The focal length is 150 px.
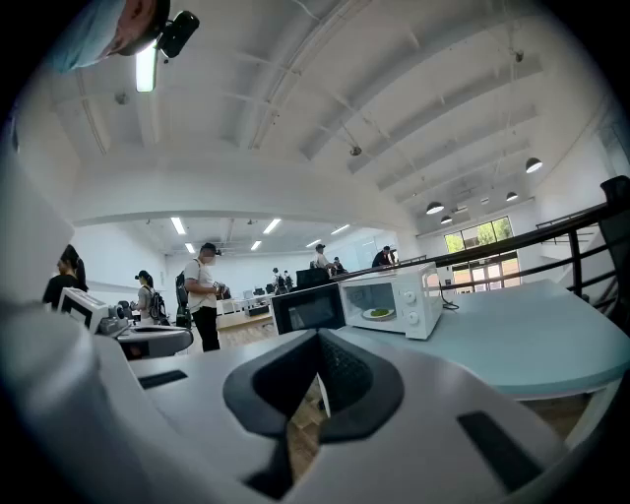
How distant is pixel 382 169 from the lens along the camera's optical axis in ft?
12.091

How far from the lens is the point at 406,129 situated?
7.877ft

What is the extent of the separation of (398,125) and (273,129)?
260.7cm

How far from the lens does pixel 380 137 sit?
262.6 cm

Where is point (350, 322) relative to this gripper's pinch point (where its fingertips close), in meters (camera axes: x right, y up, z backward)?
(0.189, -0.312, -0.633)

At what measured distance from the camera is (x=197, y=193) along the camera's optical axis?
5.557 ft

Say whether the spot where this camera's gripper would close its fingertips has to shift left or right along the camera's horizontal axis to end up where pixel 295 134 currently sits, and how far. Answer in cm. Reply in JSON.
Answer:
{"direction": "left", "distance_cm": 38.5}

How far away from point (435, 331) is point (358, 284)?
38.1cm

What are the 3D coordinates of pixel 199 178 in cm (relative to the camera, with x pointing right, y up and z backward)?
(-174.2, 111.7, -173.0)

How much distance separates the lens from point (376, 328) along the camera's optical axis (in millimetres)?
609

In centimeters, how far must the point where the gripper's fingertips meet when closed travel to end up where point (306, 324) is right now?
63.1

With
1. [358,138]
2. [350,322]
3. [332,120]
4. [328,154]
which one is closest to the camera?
[350,322]

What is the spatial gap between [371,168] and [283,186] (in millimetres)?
2576

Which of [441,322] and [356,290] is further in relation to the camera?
[356,290]

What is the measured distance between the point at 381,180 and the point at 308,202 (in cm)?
287.4

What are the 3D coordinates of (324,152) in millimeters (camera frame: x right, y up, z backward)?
(166, 2223, -2876)

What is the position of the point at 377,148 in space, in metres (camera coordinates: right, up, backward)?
(1.449, 2.523, -2.967)

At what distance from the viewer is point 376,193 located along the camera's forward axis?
4527 millimetres

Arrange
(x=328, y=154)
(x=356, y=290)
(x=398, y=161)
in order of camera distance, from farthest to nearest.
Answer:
(x=398, y=161), (x=328, y=154), (x=356, y=290)

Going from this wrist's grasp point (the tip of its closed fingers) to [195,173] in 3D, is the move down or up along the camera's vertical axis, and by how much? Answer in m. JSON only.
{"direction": "up", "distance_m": 1.253}

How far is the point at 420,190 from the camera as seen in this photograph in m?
4.189

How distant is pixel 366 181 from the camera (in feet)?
13.687

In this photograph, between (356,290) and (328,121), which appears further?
(328,121)

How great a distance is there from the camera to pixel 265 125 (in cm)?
179.9

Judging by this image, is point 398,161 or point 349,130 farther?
point 398,161

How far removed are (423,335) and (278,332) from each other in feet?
1.886

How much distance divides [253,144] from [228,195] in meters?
1.030
